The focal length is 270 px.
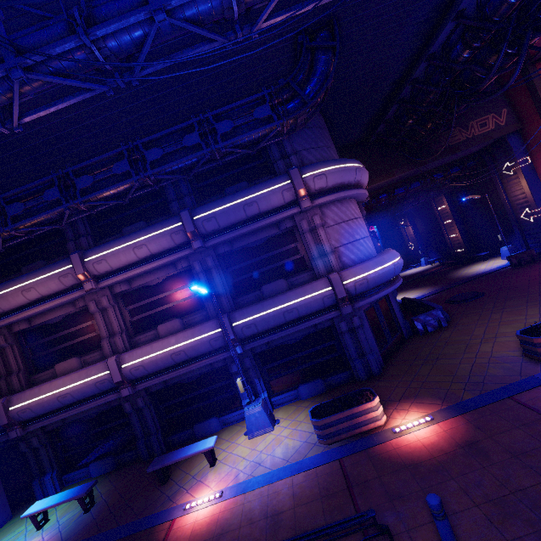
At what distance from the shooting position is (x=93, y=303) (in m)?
12.0

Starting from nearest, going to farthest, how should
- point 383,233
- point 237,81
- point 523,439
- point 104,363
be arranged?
point 523,439, point 237,81, point 104,363, point 383,233

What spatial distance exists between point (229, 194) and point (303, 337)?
707cm

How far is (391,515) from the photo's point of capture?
18.2ft

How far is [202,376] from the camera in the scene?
12370 mm

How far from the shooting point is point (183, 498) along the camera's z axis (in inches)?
331

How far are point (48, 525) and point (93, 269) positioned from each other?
30.6 feet

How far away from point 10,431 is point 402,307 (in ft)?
73.0

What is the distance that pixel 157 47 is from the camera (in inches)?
304

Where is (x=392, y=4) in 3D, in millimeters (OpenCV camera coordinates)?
(4176, -9069, 9295)

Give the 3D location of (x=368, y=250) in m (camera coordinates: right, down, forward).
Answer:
(4.62, -0.96, 12.84)

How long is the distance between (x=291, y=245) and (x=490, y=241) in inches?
958

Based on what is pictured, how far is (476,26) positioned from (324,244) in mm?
9843

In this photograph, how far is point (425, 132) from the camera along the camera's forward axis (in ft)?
55.2

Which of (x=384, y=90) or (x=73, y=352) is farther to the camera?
(x=384, y=90)

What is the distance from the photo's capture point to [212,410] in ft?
40.4

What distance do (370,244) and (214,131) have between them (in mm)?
8524

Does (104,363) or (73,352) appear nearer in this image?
(104,363)

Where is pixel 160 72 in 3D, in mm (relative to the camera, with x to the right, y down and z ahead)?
(-3440, -6216, 8546)

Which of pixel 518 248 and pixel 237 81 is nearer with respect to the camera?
pixel 237 81

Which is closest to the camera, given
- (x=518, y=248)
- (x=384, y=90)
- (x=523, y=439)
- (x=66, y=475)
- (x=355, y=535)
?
(x=355, y=535)

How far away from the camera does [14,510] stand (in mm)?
11804

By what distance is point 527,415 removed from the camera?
671 centimetres
